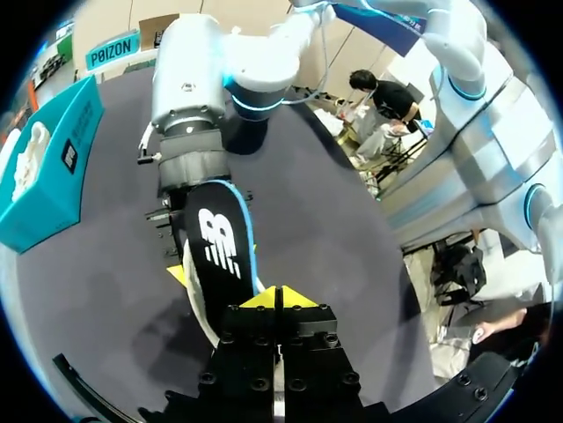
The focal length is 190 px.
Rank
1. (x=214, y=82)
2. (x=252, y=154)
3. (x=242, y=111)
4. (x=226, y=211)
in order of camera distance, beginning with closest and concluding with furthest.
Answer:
(x=226, y=211), (x=214, y=82), (x=242, y=111), (x=252, y=154)

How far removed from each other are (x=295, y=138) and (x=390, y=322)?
48.4 cm

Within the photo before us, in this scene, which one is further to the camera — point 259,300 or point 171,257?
point 171,257

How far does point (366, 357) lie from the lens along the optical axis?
257mm

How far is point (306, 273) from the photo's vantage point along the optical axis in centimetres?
29.7

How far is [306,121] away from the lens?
48.3cm

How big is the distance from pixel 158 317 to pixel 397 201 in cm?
84.0

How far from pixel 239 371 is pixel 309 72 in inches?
102.63

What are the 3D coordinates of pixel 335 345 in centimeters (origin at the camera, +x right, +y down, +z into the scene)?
(2.4, 5.5, 6.3)

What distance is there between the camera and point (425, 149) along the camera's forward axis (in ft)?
1.71

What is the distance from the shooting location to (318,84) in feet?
6.68

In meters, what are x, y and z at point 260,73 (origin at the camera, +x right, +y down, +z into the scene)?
(-0.024, -0.182, 0.187)

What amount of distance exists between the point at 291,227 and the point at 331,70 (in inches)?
99.01

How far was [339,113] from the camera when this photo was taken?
6.648 ft

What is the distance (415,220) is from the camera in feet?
1.90

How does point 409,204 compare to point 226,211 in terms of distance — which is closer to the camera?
point 226,211

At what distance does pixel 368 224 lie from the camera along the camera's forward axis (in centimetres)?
39.0

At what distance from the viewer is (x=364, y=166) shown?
1845 mm

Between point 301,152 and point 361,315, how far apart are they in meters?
0.37

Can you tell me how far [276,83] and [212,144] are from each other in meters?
0.12

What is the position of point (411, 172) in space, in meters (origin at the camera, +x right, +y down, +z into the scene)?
(0.536, -0.178, 0.607)

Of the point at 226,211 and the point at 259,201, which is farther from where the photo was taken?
the point at 259,201

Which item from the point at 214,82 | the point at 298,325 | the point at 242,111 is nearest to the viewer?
the point at 298,325
